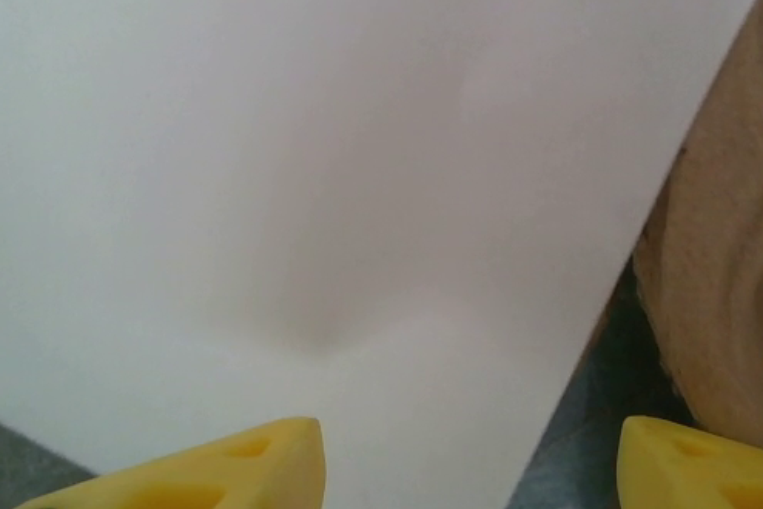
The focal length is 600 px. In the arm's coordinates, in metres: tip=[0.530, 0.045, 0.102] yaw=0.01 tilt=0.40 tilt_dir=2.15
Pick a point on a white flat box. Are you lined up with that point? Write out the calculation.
White flat box: pixel (324, 161)
Where the gripper would land: (502, 374)
Offset right in the image ≈ -0.036 m
Offset up in the image ≈ 0.042 m
Image right, in the arm's axes = (cos(yaw), sin(yaw)) = (cos(0.01), sin(0.01)) = (1.000, 0.010)
Image up, in the arm's axes = (-sin(yaw), cos(yaw)) = (-0.010, 1.000)
Move = offset right · image right + offset up · image up = -0.036 · (1.000, 0.010) + 0.042 · (-0.010, 1.000) = (-0.036, 0.042) m
Target = tip + move = (0.530, 0.045) + (-0.036, 0.042) = (0.494, 0.087) m
Length of the move = √((-0.036)² + 0.042²) = 0.055 m
Lined up (within 0.02 m)? 0.055 ≥ 0.02, so no
